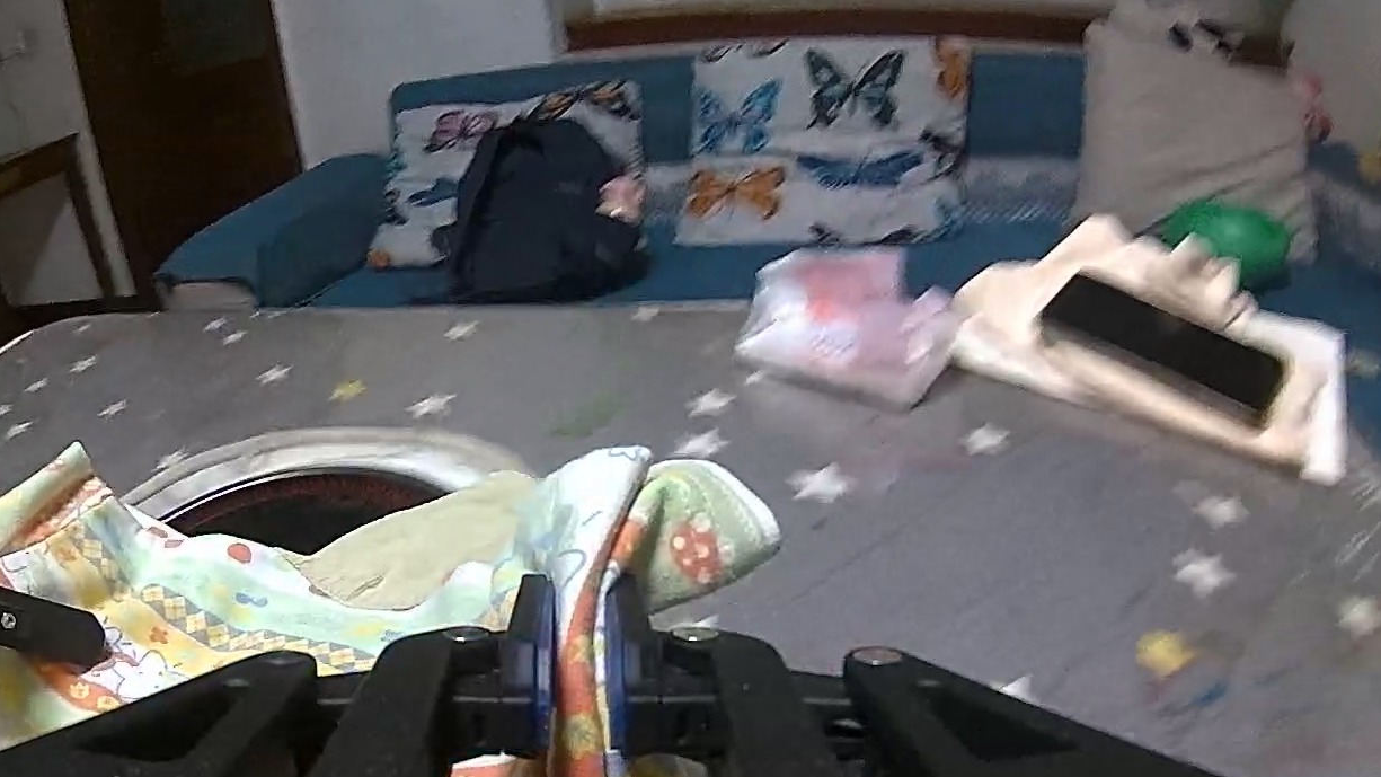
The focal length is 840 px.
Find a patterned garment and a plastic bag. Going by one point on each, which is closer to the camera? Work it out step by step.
Patterned garment: pixel (183, 607), depth ≈ 25.6 cm
Plastic bag: pixel (834, 317), depth ≈ 47.2 cm
Depths: 25.6 < 47.2
Closer: patterned garment
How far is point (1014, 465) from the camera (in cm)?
38.5
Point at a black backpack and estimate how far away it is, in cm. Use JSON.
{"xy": [528, 235], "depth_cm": 149.7}
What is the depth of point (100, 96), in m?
2.349
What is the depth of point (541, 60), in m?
2.007
